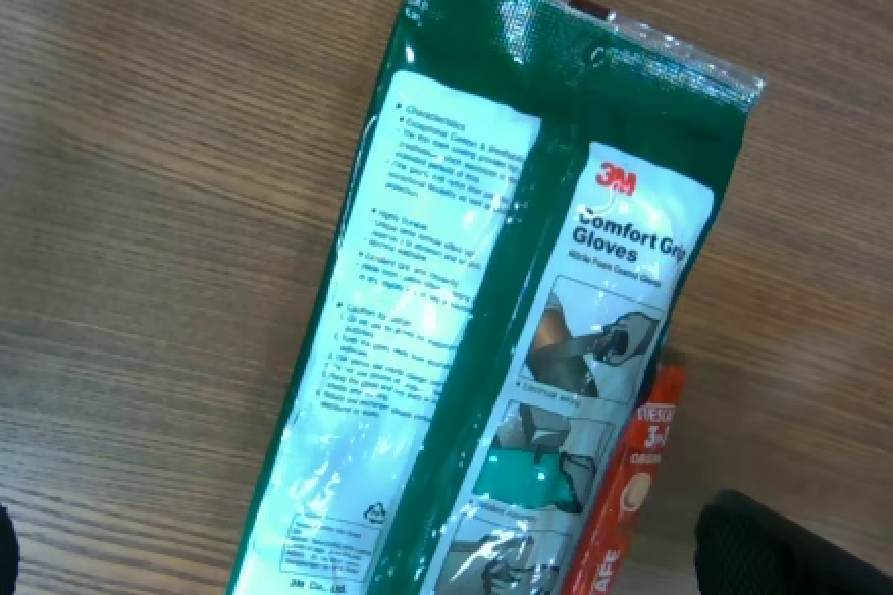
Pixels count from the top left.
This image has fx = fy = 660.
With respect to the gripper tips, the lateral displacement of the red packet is 10.4cm to the right.
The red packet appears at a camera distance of 25.2cm.
